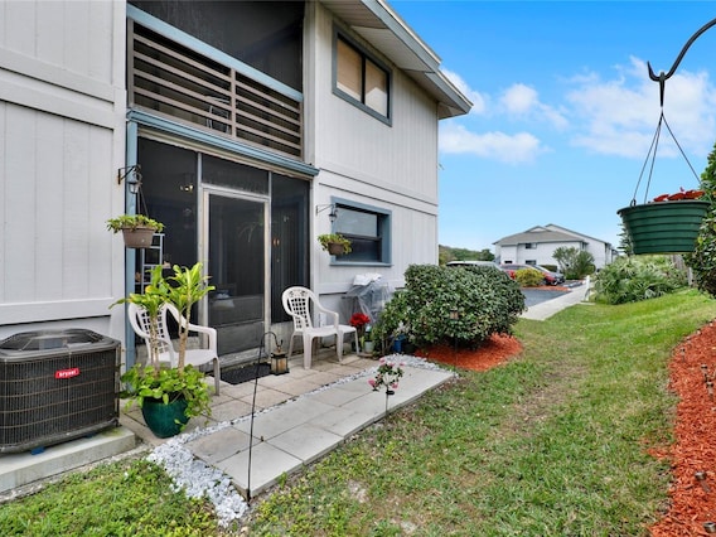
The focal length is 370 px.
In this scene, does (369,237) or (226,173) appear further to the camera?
(369,237)

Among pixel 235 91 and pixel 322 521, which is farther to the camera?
pixel 235 91

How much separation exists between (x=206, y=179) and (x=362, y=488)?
388cm

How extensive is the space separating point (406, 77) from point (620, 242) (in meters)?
6.66

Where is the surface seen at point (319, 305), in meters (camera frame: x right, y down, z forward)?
(-0.58, 0.58, 5.71)

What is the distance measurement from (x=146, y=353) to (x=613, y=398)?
492cm

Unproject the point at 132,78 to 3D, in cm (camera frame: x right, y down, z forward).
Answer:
(-246, -208, 416)

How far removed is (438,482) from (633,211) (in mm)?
2144

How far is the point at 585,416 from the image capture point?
11.1 ft

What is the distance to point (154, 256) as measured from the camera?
4231 mm

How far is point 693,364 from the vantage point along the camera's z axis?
3.73 metres

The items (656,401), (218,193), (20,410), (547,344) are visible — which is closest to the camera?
(20,410)

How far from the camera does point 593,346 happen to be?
6320mm

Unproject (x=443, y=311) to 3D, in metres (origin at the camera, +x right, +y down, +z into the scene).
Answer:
(1.24, 0.63, 5.25)

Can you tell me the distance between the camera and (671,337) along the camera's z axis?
5.14 metres

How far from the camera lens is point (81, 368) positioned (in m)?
2.75

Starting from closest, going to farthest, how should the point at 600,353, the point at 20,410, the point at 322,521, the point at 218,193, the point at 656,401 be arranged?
the point at 322,521
the point at 20,410
the point at 656,401
the point at 218,193
the point at 600,353

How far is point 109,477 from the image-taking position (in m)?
2.55

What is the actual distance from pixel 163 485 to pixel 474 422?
2.55 m

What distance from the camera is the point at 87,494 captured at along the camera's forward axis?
235 cm

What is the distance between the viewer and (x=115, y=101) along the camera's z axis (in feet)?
12.5

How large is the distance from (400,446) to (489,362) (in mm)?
2918

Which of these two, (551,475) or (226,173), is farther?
(226,173)
